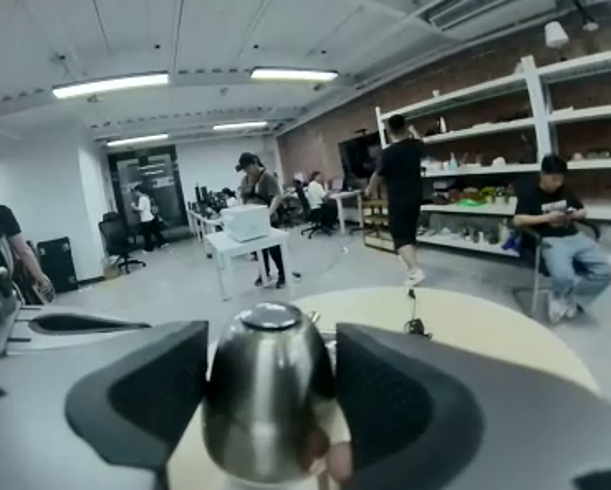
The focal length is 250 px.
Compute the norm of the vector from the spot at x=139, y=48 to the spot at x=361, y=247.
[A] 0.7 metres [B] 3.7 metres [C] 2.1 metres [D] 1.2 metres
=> B
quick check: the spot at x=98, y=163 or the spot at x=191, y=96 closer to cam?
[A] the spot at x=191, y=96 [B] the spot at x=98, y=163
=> A
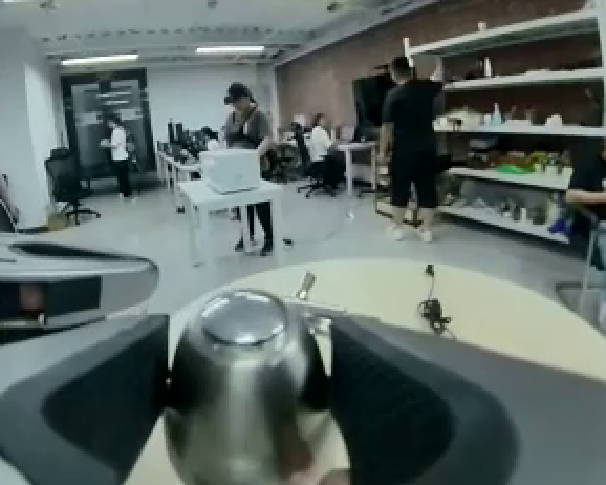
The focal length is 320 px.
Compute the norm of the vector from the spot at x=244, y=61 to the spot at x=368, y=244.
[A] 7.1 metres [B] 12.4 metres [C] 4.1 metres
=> C
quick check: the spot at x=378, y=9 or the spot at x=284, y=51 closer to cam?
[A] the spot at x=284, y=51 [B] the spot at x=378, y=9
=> B
